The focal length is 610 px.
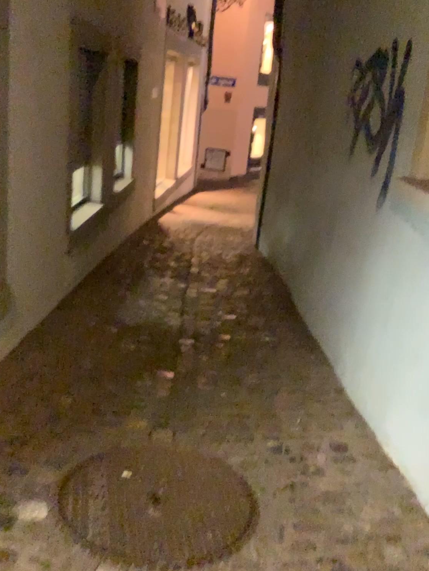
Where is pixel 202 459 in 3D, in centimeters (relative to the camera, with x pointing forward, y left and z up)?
(250, 5, -70)

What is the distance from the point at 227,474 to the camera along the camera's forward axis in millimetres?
2405

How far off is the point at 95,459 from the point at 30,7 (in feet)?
6.83

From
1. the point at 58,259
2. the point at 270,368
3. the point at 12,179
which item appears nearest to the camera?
the point at 12,179

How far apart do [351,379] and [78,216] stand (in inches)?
94.9

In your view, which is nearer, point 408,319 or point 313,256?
point 408,319

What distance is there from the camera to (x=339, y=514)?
219cm

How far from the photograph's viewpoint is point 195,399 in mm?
3000

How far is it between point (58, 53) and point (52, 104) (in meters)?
0.29

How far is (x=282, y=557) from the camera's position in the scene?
1955mm

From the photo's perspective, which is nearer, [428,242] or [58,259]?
[428,242]

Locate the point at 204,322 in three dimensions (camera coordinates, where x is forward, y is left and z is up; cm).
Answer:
(411, 7, -25)

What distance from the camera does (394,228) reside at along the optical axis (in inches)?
107

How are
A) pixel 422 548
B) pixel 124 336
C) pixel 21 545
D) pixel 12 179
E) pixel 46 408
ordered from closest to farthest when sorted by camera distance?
pixel 21 545 → pixel 422 548 → pixel 46 408 → pixel 12 179 → pixel 124 336

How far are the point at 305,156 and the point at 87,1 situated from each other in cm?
192

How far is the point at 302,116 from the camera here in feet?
15.9

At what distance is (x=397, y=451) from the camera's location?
2.46m

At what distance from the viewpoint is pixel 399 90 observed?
8.99 ft

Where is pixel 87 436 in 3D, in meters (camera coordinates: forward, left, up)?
(2.55, 0.52, -0.63)

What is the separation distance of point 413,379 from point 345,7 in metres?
2.63

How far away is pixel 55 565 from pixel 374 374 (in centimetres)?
160

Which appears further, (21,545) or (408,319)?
(408,319)

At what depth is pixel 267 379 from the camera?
3.29 m
